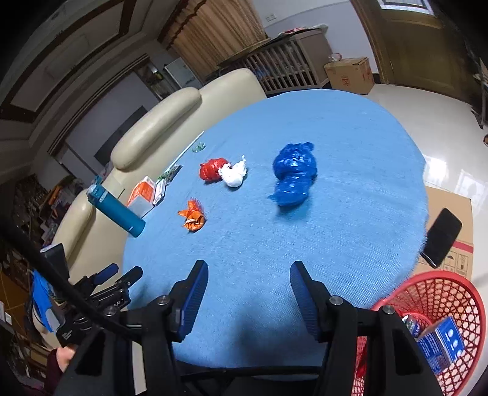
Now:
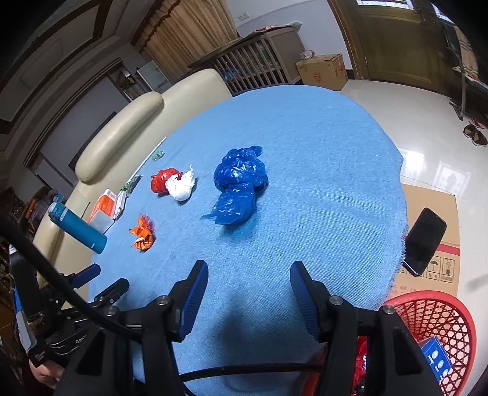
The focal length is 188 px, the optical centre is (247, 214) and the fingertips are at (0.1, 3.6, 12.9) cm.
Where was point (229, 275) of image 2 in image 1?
[286, 248]
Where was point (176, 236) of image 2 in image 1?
[230, 217]
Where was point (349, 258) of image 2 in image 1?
[385, 234]
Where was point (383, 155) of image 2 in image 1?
[409, 157]
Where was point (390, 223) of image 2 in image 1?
[415, 210]
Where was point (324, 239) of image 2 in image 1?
[365, 220]
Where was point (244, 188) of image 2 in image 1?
[303, 176]
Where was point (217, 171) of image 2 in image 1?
[277, 161]
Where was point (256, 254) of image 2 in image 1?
[310, 231]
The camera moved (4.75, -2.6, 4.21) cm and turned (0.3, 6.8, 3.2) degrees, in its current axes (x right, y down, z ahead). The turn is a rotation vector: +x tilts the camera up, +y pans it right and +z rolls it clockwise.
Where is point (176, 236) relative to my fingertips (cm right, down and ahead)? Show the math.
In image 1: (230, 217)
Lens distortion: too large to triangulate
Depth ≈ 30.2 cm
Right of the camera ≈ -12.0 cm
Down from the camera ≈ 3.7 cm
Offset = (right, down, depth) − fingertips = (-12.0, 3.7, 30.2) − (0.1, 3.6, 12.9) = (-12.1, 0.1, 17.3) cm
If I closed now, would that point be between the fingertips? no
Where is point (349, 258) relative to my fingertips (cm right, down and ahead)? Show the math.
In image 1: (385, 234)
Lens distortion: too large to triangulate
Depth ≈ 16.0 cm
Right of the camera ≈ 10.0 cm
Down from the camera ≈ 4.3 cm
Offset = (right, down, depth) − fingertips = (10.0, 4.3, 16.0) − (0.1, 3.6, 12.9) = (9.9, 0.7, 3.1) cm
If I closed now, would that point be between the fingertips? no
